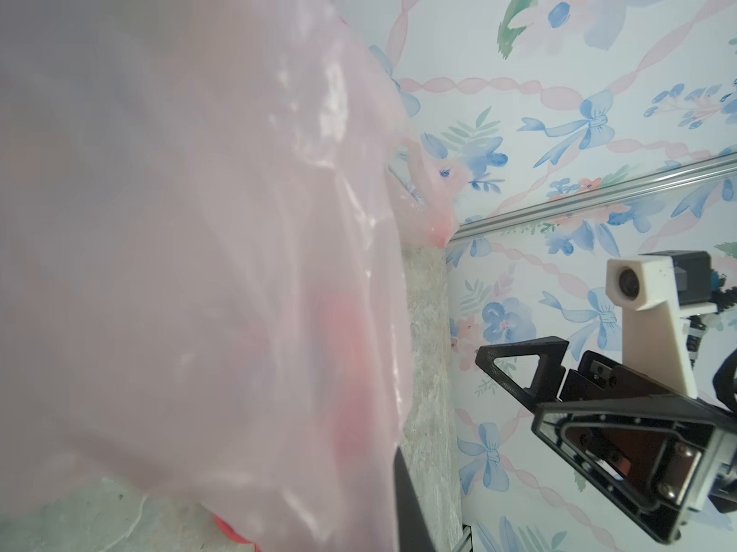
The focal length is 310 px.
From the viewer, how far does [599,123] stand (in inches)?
22.90

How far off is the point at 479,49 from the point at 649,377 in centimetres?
47.1

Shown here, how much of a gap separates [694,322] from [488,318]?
66.5cm

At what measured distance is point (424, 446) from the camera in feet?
1.934

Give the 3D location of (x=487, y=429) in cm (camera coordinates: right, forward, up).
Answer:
(30.7, 76.6, -36.9)

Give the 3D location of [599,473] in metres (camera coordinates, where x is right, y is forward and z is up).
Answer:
(0.125, 0.156, -0.100)

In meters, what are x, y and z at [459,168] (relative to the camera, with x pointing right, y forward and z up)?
(0.209, 0.703, 0.231)

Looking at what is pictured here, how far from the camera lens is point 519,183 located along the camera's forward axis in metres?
0.746

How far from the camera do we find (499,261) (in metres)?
0.869

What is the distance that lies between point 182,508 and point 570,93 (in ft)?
2.414

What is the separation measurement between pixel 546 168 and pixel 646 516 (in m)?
0.705

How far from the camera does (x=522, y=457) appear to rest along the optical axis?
2.316 feet

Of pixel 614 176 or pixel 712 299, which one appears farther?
pixel 614 176

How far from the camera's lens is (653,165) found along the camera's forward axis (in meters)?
0.669

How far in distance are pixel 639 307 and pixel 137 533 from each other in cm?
35.8

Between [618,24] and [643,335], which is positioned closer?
[643,335]

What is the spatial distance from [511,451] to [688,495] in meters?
0.686

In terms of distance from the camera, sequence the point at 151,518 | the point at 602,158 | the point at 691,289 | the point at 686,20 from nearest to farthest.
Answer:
1. the point at 691,289
2. the point at 151,518
3. the point at 686,20
4. the point at 602,158

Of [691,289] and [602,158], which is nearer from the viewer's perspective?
[691,289]

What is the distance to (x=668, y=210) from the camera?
682 mm

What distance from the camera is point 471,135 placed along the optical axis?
618mm

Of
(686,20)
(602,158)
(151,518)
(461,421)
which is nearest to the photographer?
(151,518)

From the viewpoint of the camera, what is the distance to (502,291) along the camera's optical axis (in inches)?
33.16
